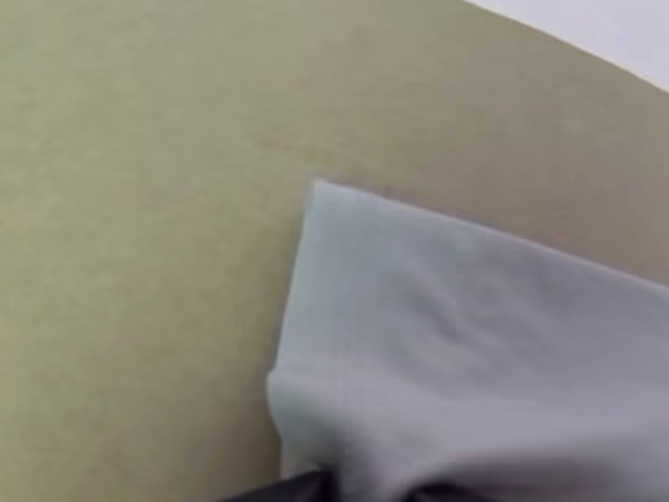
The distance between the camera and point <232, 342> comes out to 0.147 metres.
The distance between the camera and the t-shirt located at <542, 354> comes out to 0.162 metres.
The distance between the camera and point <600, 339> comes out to 0.170 metres.
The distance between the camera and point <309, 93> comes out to 0.206 metres.
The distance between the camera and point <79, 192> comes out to 0.159 metres.
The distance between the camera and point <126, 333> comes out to 0.140 metres.
